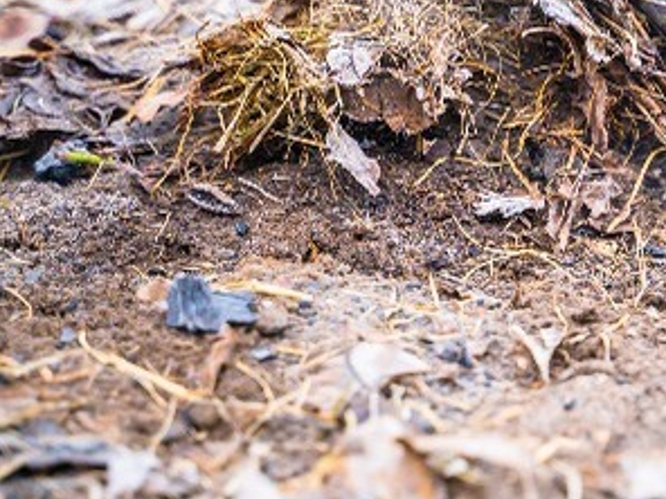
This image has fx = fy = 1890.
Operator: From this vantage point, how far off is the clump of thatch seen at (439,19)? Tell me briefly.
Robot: About 0.759 m from the camera.
